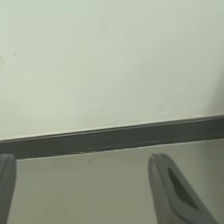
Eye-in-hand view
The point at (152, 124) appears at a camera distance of 550 millimetres.
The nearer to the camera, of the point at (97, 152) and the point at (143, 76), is the point at (143, 76).
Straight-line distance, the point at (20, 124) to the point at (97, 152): 143 millimetres.
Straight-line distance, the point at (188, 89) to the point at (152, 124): 82 millimetres.
